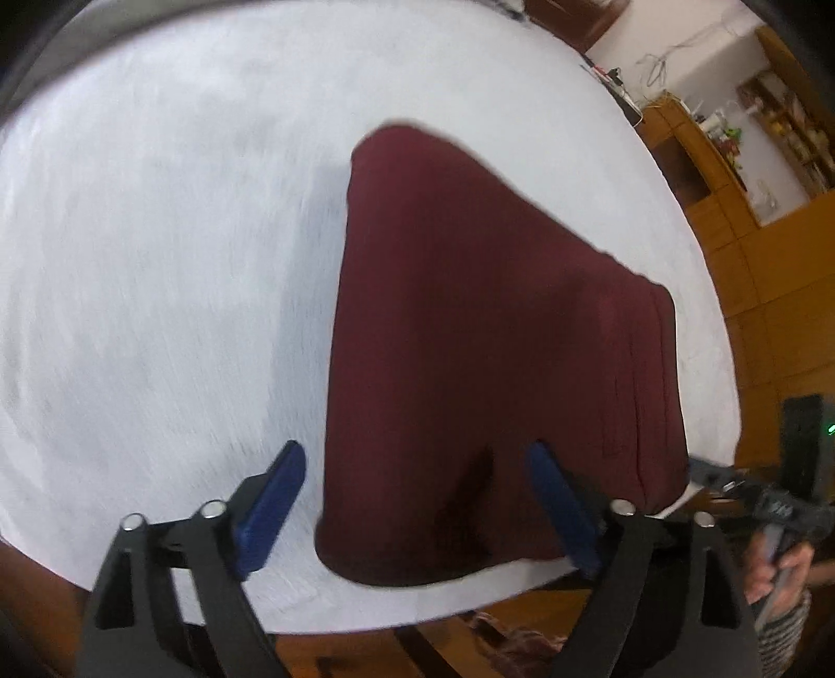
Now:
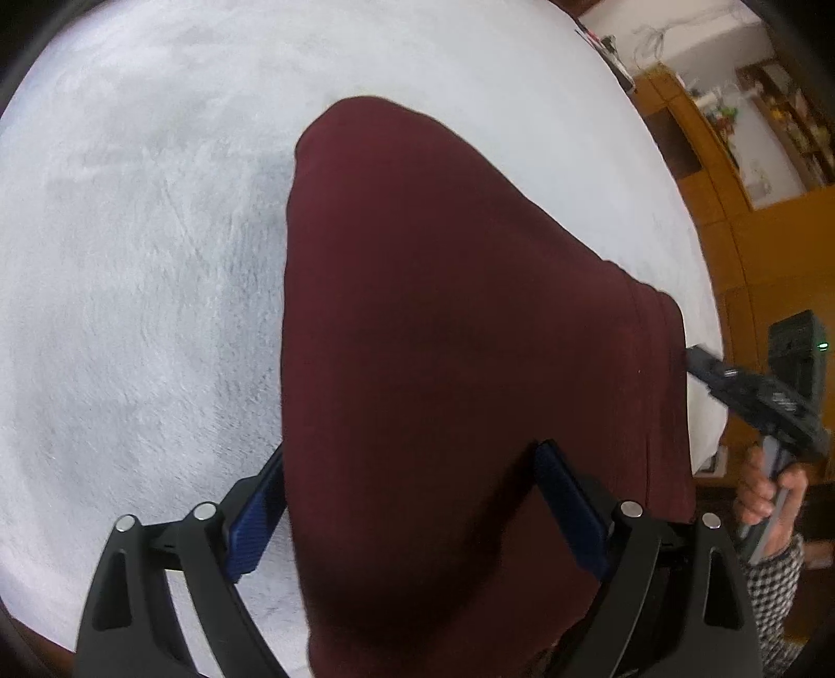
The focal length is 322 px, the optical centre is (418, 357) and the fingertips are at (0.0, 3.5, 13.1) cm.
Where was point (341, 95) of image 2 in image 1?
[378, 121]
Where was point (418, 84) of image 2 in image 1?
[444, 113]
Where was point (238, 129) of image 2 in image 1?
[298, 146]
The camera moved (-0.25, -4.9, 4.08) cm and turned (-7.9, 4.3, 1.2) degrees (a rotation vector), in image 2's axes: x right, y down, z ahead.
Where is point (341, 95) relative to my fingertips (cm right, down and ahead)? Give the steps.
In image 1: (378, 121)
Lens distortion: too large to triangulate
Depth: about 14.6 cm
Right of the camera: about -4.8 cm
Down from the camera: about -16.4 cm
Offset = (right, down, depth) - fingertips = (-4.8, -16.4, 14.6) - (0.0, 3.5, 13.1) = (-4.8, -19.9, 1.5) cm
Would the fingertips close on that exact spot? no
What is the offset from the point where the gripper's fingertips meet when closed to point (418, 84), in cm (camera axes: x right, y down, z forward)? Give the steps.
In image 1: (444, 113)
Lens distortion: too large to triangulate
Depth: about 17.6 cm
Right of the camera: about 0.0 cm
Down from the camera: about -20.5 cm
Offset = (right, down, depth) - fingertips = (0.0, -20.5, 17.6) - (0.0, 3.5, 13.1) = (0.0, -24.0, 4.5) cm
Would the fingertips close on that exact spot? no
